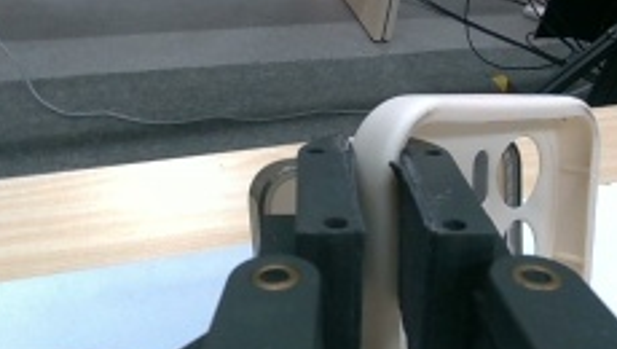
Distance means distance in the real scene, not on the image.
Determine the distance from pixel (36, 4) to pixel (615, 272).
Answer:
192.6cm
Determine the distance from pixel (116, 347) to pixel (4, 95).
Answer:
142.2cm
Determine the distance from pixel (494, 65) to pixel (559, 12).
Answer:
30.0cm
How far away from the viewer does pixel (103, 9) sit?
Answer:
184.0cm
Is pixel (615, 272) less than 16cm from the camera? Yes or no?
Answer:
no
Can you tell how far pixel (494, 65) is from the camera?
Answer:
176.7cm
